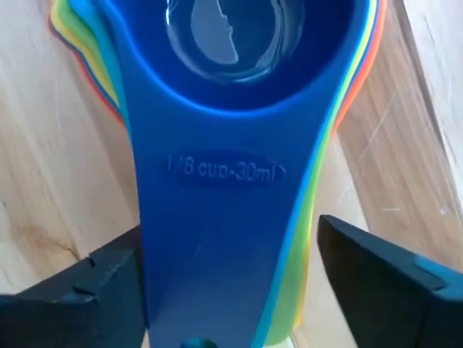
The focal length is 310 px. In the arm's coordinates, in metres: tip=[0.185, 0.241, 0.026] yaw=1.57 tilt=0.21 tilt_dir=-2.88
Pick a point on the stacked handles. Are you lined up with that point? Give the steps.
Stacked handles: at (224, 241)
Where the gripper would land: (245, 228)
Gap right in the picture: about -0.007 m
Gap up in the picture: about 0.006 m (as if seen from straight overhead; perspective puts the point's pixel below the landing spot)
Picture right, in the arm's axes = (cos(yaw), sin(yaw)) = (cos(1.57), sin(1.57)) = (0.001, 1.000)
Picture up, in the arm's axes = (-sin(yaw), cos(yaw)) = (-1.000, 0.001)
Move = gap right * picture right + gap up * picture up = -0.007 * (0.001, 1.000) + 0.006 * (-1.000, 0.001) = (-0.006, -0.007) m
Target = tip + move = (0.185, 0.241) + (-0.006, -0.007) = (0.179, 0.234) m
Distance to move = sqrt((-0.006)^2 + (-0.007)^2) = 0.009 m
Lined up (within 0.02 m)? 0.009 < 0.02, so yes
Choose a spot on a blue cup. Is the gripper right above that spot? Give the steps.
Blue cup: at (232, 58)
Where the gripper would land: (245, 228)
Gap right in the picture: about -0.005 m
Gap up in the picture: about 0.051 m
Picture right, in the arm's axes = (cos(yaw), sin(yaw)) = (cos(1.57), sin(1.57)) = (0.001, 1.000)
Picture up, in the arm's axes = (-sin(yaw), cos(yaw)) = (-1.000, 0.001)
Move = gap right * picture right + gap up * picture up = -0.005 * (0.001, 1.000) + 0.051 * (-1.000, 0.001) = (-0.051, -0.005) m
Target = tip + move = (0.185, 0.241) + (-0.051, -0.005) = (0.134, 0.236) m
Distance to move = sqrt((-0.051)^2 + (-0.005)^2) = 0.051 m
Lined up (within 0.02 m)? 0.051 >= 0.02, so no
